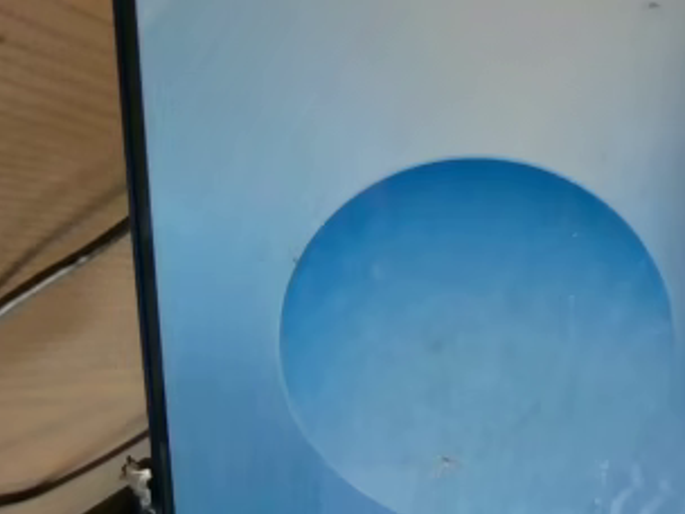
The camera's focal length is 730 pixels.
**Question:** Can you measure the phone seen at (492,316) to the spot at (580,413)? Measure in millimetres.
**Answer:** around 14 mm

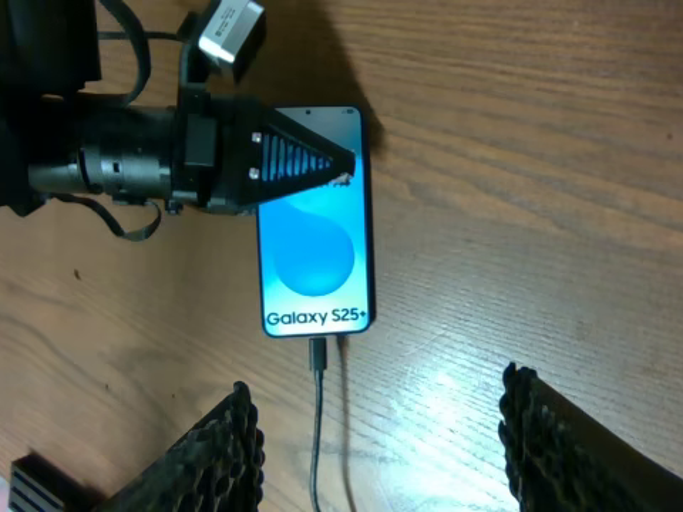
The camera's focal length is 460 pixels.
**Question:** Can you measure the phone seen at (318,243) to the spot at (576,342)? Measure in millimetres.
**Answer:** around 170 mm

